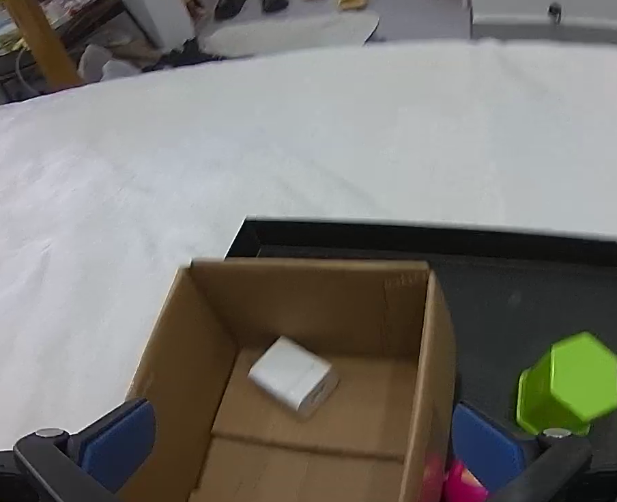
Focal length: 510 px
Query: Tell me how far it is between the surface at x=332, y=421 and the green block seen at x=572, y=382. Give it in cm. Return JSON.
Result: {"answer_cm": 15.0}
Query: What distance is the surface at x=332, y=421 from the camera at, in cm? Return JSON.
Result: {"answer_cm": 30.9}
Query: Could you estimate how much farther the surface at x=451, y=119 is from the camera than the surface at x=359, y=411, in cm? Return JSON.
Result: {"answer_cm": 19.5}
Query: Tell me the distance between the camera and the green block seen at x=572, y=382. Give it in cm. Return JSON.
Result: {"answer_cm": 24.2}
